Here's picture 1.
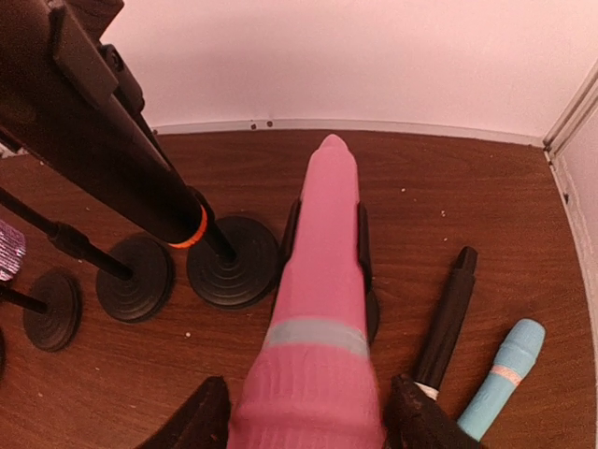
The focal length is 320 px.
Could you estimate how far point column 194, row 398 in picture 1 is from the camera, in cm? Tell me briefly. 7.5 cm or so.
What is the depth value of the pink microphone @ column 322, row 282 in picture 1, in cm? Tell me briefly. Roughly 11.0 cm.
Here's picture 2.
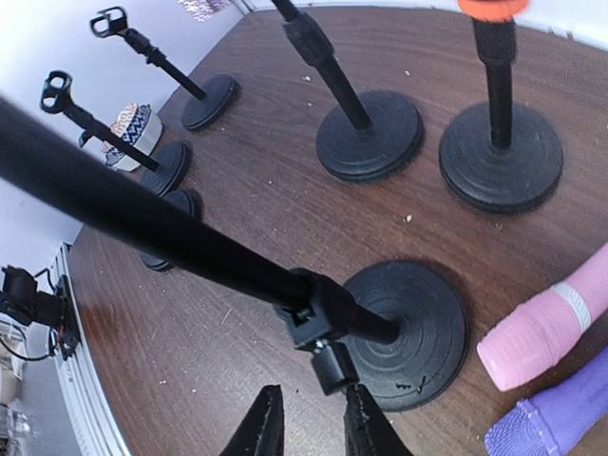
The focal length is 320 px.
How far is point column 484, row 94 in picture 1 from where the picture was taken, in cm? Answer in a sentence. Its depth is about 38.7 cm.
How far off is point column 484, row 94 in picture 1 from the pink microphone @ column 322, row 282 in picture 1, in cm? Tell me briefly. ~43.2 cm
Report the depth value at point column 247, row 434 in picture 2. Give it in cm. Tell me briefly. Around 6.4 cm.
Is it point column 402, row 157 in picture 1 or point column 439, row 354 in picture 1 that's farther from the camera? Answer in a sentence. Point column 402, row 157 in picture 1, it's more distant.
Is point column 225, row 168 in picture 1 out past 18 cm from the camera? Yes
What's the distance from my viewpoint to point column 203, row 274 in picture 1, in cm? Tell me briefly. 33.3 cm or so.
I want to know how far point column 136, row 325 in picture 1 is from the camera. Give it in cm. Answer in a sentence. It's roughly 32.3 cm from the lens.
